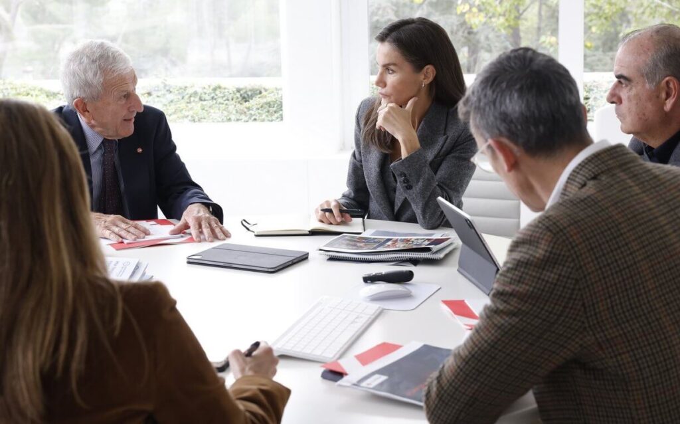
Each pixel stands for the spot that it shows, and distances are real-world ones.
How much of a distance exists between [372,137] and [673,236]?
1.84 m

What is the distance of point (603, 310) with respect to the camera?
1115 millimetres

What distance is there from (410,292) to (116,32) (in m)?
3.12

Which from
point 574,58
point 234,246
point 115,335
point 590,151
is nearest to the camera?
point 115,335

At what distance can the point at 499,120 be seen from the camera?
1284mm

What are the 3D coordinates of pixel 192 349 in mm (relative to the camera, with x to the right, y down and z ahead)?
(-214, 200, 1104)

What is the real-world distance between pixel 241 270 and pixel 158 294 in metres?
1.17

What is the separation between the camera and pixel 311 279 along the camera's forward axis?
7.00 feet

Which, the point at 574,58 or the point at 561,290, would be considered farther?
the point at 574,58

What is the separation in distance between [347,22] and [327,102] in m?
0.47

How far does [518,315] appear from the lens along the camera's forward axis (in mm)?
1133

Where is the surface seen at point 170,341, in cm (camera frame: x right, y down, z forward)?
(-24, 18, 107)

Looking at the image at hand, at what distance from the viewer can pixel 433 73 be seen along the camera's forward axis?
9.46ft

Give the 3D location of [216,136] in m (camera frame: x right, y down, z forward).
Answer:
(-0.73, -0.44, 4.48)

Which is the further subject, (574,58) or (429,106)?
(574,58)

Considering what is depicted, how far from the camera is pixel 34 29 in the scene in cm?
436

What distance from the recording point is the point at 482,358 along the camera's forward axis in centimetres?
116

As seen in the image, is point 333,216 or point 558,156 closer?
point 558,156

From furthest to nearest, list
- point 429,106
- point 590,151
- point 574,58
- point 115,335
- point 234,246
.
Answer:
point 574,58, point 429,106, point 234,246, point 590,151, point 115,335

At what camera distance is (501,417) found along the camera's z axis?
1.31 meters

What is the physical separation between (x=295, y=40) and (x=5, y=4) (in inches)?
66.6

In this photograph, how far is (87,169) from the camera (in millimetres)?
2881

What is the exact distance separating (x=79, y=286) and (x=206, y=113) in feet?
11.6
